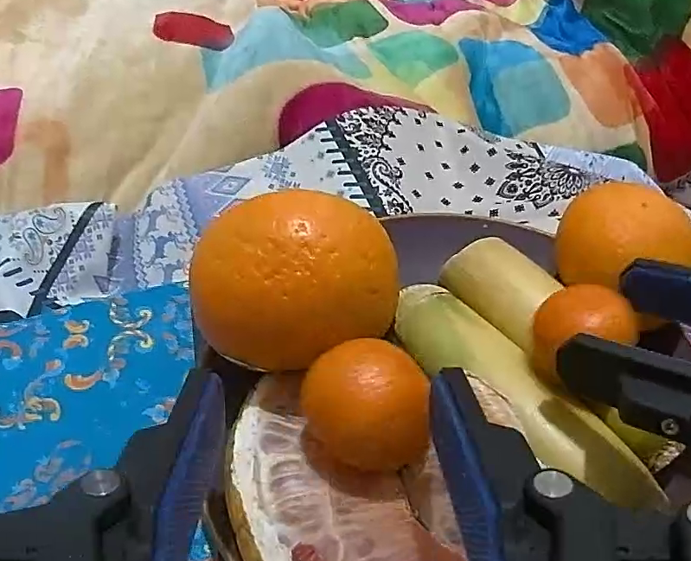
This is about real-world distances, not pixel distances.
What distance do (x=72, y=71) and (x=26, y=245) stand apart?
0.186 m

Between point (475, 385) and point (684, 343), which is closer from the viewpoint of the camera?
point (475, 385)

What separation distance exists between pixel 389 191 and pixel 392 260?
16.6cm

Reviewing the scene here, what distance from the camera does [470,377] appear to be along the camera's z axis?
14.7 cm

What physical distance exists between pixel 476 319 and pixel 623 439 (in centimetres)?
6.4

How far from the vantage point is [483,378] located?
0.152m

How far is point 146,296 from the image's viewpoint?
0.707 feet

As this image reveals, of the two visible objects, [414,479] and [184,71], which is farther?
[184,71]

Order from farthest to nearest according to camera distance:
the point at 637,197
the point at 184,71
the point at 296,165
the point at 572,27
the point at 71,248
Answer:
the point at 572,27 > the point at 184,71 > the point at 296,165 > the point at 71,248 > the point at 637,197

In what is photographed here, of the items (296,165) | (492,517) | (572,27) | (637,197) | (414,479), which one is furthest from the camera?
(572,27)

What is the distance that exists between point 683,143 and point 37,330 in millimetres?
607

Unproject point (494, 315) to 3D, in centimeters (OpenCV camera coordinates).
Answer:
(5.3, 1.3, 18.4)

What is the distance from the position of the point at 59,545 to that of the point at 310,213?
11.2 centimetres

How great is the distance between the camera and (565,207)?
0.291m

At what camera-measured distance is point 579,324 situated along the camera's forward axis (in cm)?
14.3

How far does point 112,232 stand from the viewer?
328 mm

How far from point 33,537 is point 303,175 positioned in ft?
0.987

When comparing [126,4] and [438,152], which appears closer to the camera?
[438,152]

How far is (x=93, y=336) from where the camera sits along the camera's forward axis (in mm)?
197

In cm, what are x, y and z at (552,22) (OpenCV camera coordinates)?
(28.3, -34.4, 61.9)

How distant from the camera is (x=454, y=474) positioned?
0.096 meters

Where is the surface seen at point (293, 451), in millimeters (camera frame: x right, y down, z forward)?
(-14, 48, 142)

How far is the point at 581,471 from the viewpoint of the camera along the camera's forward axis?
13.0 centimetres
